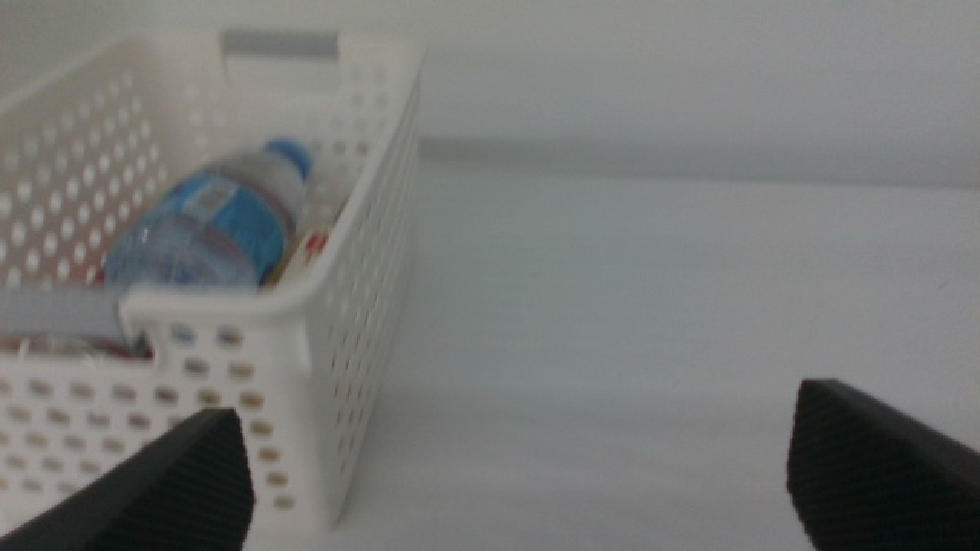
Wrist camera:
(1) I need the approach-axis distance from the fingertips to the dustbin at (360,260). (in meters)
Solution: It's 0.177 metres.
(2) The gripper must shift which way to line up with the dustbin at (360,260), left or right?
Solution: Left!
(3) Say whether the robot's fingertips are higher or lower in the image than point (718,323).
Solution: In the image, the robot's fingertips appear lower than point (718,323).
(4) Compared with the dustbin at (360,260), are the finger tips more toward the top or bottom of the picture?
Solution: The finger tips are closer to the bottom edge than the dustbin at (360,260).
